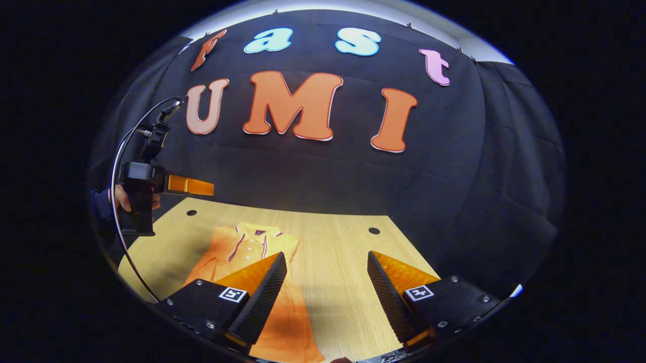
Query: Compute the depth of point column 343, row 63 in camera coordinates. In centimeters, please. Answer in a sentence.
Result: It's roughly 43.4 centimeters from the lens.
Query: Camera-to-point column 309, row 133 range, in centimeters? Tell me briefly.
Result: Close to 55.9 centimeters.
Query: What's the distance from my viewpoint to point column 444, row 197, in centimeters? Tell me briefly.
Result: Depth: 59.6 centimeters.
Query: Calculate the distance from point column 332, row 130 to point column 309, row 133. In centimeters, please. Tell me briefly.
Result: Roughly 8.3 centimeters in a straight line.
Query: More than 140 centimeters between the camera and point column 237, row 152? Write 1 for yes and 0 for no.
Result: 0
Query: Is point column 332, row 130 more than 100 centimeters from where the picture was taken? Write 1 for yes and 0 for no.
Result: 0
